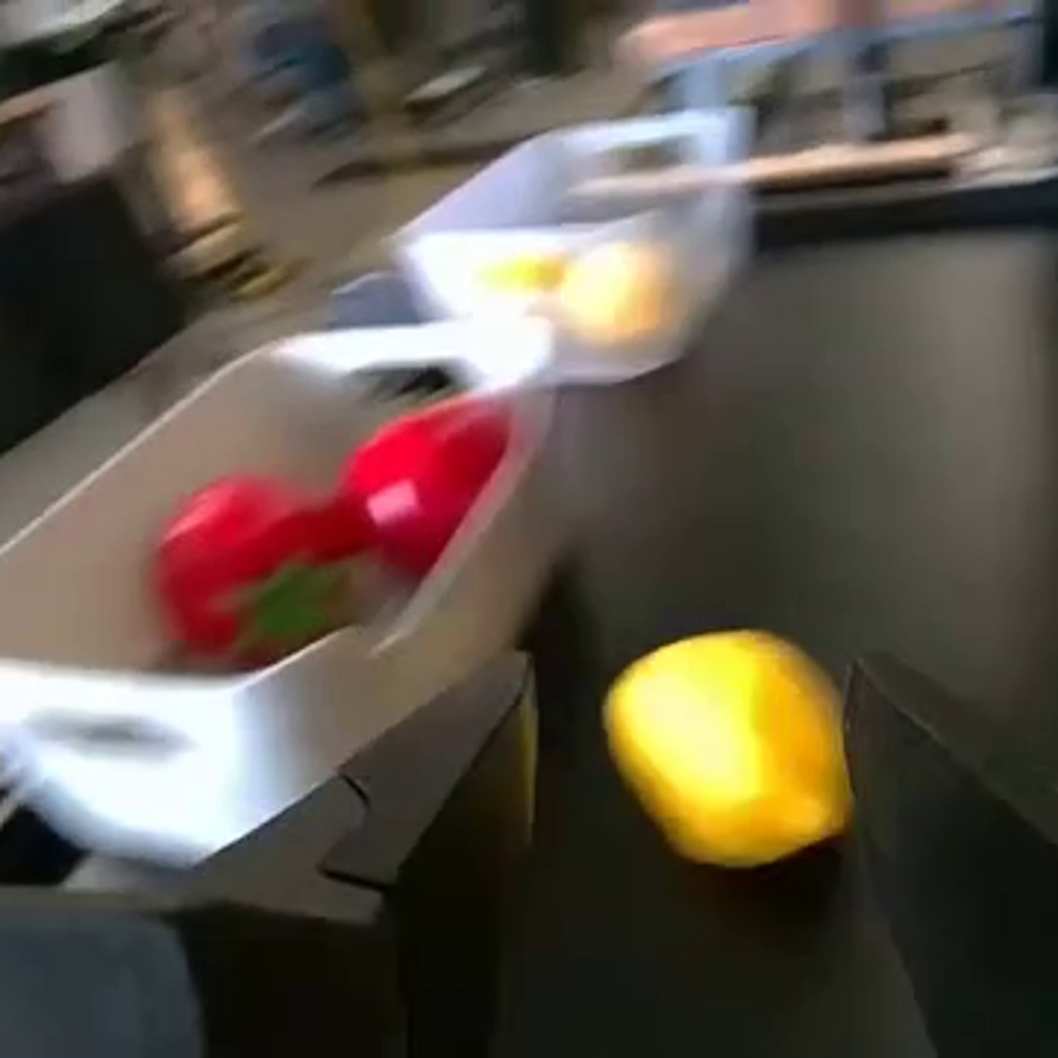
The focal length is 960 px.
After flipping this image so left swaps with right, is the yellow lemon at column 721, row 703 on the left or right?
Left
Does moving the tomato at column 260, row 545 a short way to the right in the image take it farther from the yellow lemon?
No
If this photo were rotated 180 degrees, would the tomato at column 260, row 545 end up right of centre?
Yes
